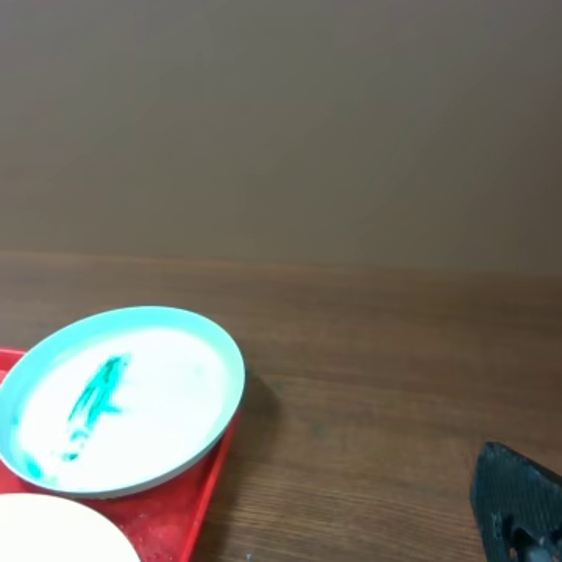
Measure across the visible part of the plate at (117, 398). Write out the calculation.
Real size ≈ 18.0 cm
Edge pixels: (1, 461), (234, 344)
Apparent size = √((234 - 1)² + (461 - 344)²) = 261 px
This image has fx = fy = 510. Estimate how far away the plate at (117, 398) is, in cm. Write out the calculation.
Distance from the camera = focal length × real size / apparent size = 510 × 18.0 / 261 = 35.2 cm
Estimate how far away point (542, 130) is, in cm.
50.6
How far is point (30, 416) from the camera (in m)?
0.370
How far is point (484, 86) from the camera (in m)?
0.502
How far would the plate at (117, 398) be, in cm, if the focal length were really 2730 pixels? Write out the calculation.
Distance from the camera = focal length × real size / apparent size = 2730 × 18.0 / 261 = 188.3 cm
